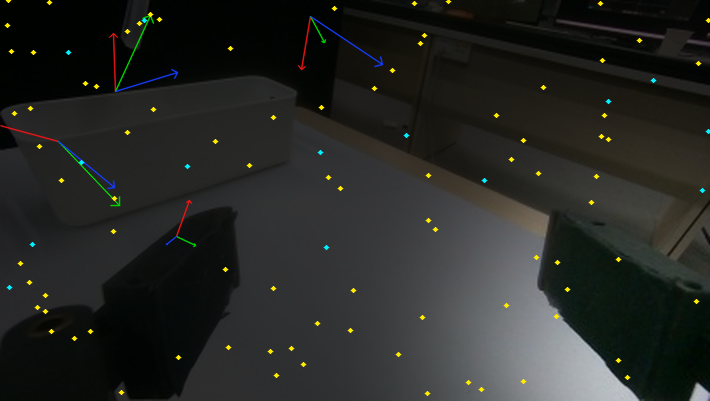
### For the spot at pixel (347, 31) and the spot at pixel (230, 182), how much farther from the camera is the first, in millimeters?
About 1580 millimeters

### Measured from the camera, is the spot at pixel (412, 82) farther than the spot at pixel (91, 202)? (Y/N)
Y

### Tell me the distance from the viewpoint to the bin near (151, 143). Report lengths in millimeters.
About 345 millimeters

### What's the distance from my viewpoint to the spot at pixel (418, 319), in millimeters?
About 293 millimeters

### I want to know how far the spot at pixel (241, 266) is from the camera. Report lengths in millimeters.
About 321 millimeters

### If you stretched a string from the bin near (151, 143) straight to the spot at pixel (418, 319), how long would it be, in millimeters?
About 292 millimeters

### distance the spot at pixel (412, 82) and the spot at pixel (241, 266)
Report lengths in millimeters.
About 1759 millimeters

